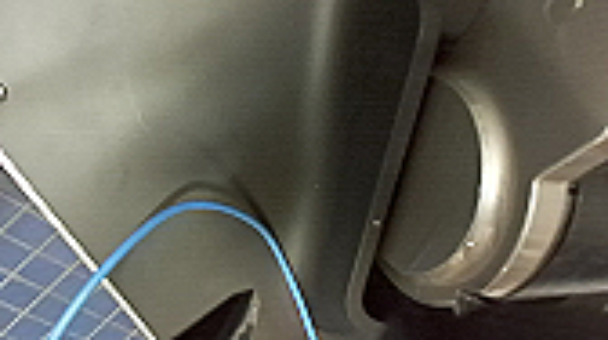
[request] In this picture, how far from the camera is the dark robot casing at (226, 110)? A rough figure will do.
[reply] 6 inches
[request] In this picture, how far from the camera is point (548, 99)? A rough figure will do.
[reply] 4 inches
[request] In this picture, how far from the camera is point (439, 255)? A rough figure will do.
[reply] 5 inches
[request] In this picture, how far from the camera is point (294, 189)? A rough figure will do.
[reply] 7 inches
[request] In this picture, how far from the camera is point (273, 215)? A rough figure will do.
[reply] 7 inches
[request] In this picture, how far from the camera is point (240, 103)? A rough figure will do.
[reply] 7 inches
